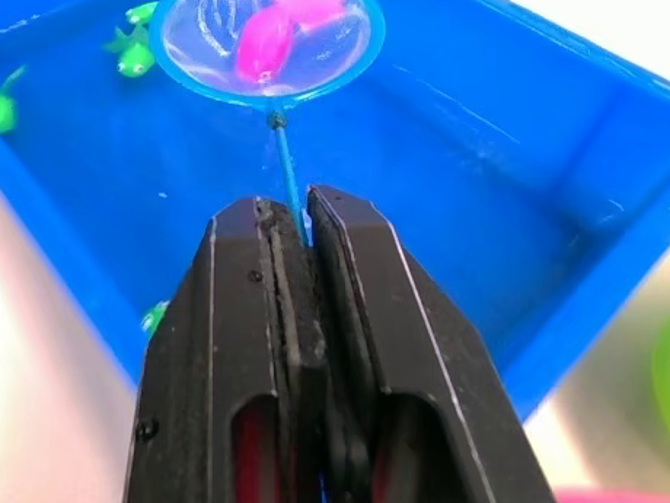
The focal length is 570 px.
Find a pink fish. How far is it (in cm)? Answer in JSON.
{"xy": [312, 9], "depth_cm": 18.5}
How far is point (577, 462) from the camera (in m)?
0.18
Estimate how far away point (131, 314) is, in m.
0.15
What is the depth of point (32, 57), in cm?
30.4
